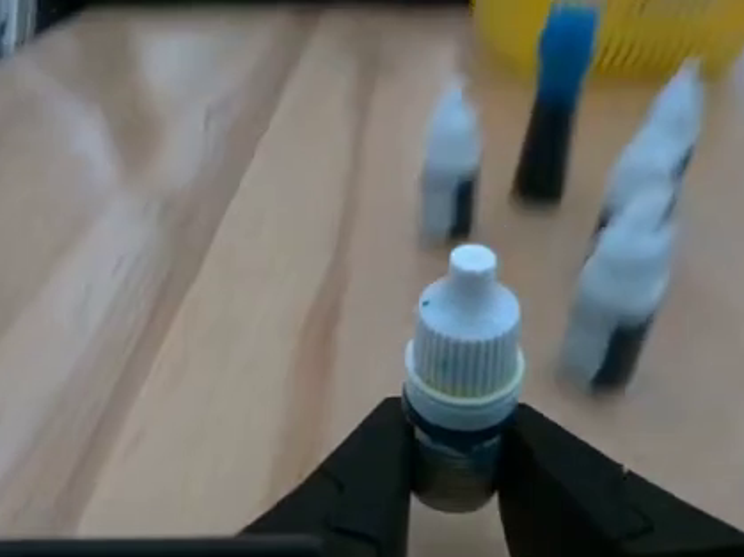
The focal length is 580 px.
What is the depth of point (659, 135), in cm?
18.8
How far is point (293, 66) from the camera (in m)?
0.330
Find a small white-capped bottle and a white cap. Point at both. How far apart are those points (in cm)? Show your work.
Small white-capped bottle: at (451, 165), depth ≈ 17.7 cm
White cap: at (464, 348), depth ≈ 8.1 cm
Difference in the image plane ≈ 5.2 cm
Depth difference = 17.7 − 8.1 = 9.6 cm
Straight-line distance = √(difference in the image plane² + depth difference²) = √(5.2² + 9.6²) = 10.9 cm
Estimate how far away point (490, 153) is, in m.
0.244
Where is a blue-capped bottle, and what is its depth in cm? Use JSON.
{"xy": [538, 176], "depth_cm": 20.6}
